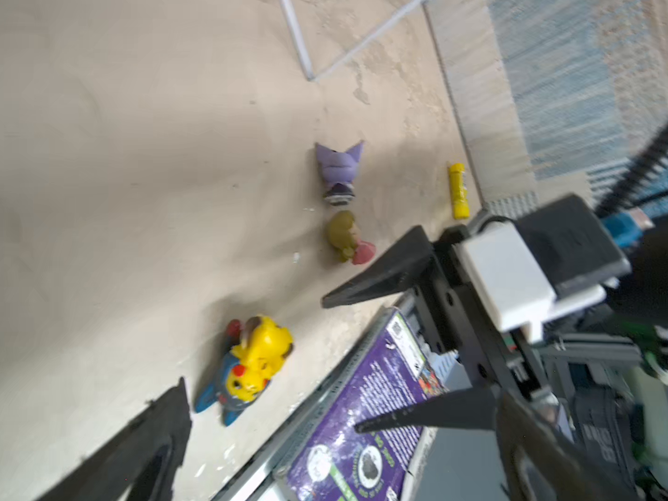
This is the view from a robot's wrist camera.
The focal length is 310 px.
The distance separating the blonde girl at (x=347, y=237) from the fingertips is 21.9 cm.
Measured at the fingertips, my distance to the lilac eared toy at (x=339, y=170) is 24.6 cm.
